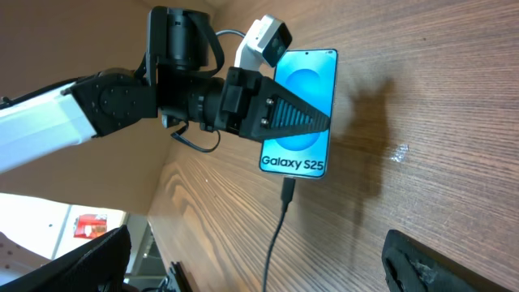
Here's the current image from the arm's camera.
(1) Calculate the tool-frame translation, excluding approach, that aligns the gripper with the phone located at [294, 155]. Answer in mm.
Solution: 37 to the right, then 48 down
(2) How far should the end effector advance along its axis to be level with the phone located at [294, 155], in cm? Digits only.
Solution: 16.5
